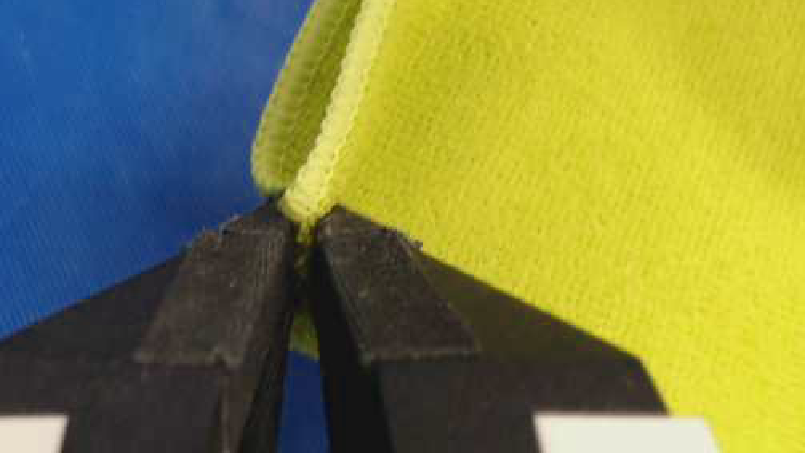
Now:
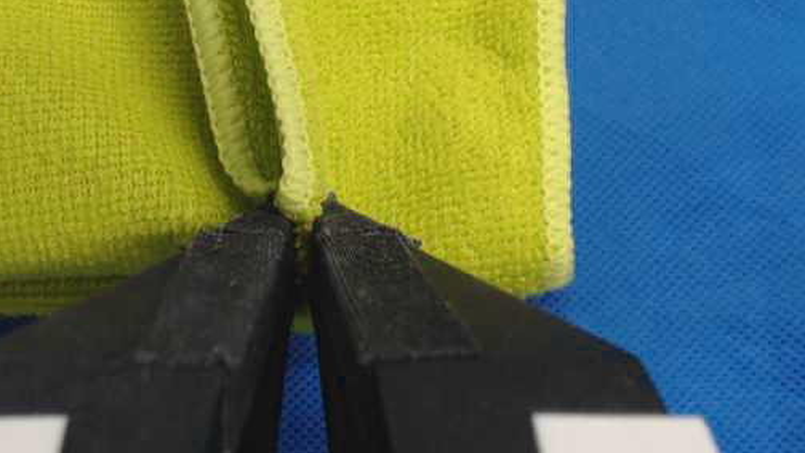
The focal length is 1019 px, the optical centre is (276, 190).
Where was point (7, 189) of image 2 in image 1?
out of view
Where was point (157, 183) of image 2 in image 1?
out of view
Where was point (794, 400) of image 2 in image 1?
out of view
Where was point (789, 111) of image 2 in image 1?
out of view
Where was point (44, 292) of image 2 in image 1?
out of view
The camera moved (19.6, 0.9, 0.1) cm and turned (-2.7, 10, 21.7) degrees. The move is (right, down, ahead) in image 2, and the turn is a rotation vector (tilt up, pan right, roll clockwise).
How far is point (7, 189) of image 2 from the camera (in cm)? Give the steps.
Match in image 1: out of view, so can't triangulate
Depth ≈ 15.9 cm
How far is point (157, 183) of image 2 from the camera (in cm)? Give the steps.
Match in image 1: out of view, so can't triangulate
Depth ≈ 15.9 cm
